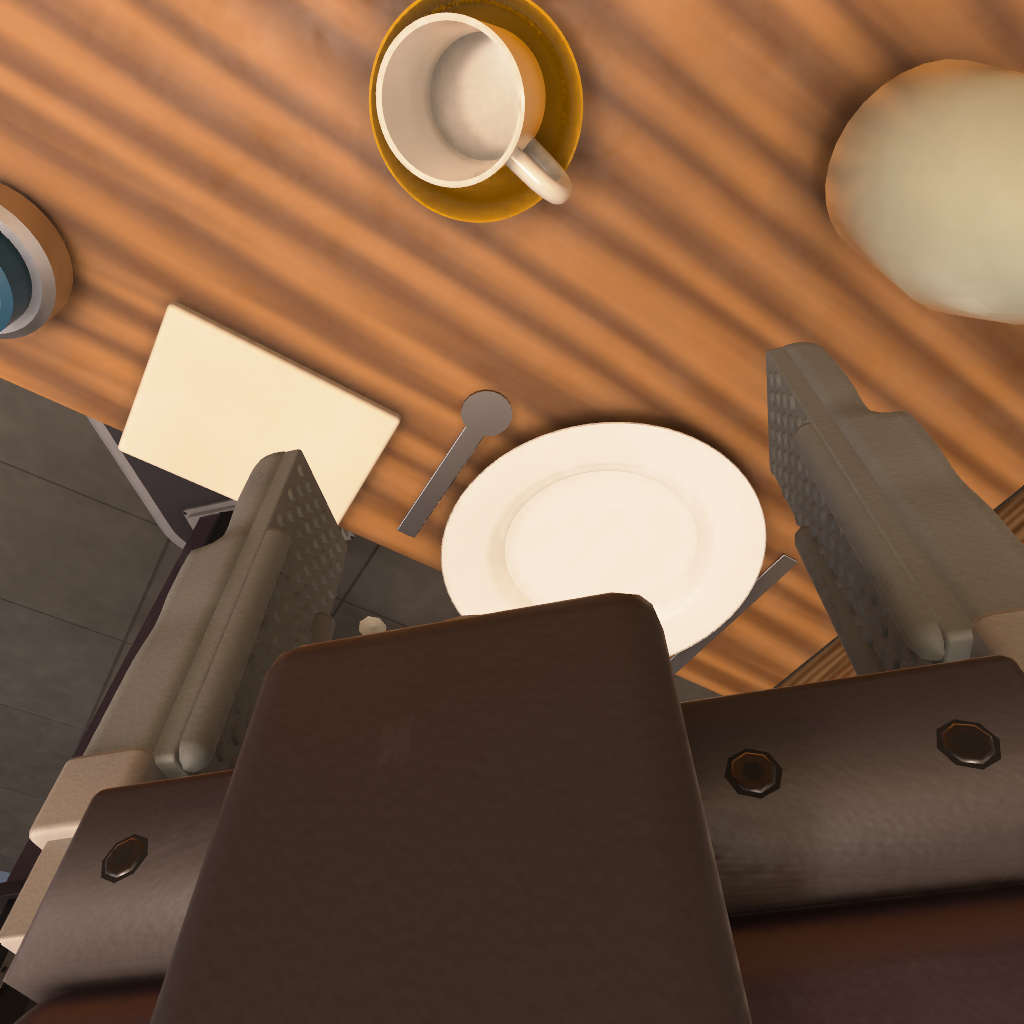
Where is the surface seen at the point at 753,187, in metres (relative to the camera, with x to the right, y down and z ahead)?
(0.157, -0.211, 0.486)

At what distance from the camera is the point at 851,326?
544 millimetres

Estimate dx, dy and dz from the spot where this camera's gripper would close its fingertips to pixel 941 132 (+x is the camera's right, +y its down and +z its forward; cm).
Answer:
(19.5, -16.6, 19.1)

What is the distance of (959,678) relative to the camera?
0.223 feet

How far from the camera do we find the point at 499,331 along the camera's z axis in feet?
1.782

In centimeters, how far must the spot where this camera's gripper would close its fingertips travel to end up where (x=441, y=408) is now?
43.3

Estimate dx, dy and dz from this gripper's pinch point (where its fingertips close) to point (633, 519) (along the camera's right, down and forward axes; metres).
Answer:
(0.099, 0.018, 0.484)

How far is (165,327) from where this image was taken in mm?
526

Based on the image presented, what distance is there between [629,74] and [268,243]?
10.02 inches

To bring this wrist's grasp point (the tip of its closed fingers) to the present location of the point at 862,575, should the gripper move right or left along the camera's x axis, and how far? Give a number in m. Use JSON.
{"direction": "right", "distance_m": 0.046}

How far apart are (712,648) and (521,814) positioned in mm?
741

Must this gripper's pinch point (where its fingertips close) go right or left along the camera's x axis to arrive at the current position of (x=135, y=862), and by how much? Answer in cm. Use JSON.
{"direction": "left", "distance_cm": 4.2}

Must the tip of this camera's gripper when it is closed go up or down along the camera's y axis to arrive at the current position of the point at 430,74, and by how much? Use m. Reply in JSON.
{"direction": "up", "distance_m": 0.241}

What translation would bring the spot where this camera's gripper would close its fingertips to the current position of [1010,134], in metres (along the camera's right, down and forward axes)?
(0.212, -0.153, 0.167)

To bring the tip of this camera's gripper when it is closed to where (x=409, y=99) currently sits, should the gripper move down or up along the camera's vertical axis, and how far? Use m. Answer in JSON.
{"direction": "up", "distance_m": 0.215}

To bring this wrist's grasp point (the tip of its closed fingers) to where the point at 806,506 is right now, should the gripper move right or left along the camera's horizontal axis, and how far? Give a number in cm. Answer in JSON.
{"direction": "right", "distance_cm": 4.7}

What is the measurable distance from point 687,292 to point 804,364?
420 millimetres

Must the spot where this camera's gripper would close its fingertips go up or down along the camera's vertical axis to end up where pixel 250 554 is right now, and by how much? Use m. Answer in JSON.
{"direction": "down", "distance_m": 0.019}

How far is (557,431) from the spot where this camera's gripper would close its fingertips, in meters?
0.414

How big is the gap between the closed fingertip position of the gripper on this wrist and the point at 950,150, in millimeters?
310
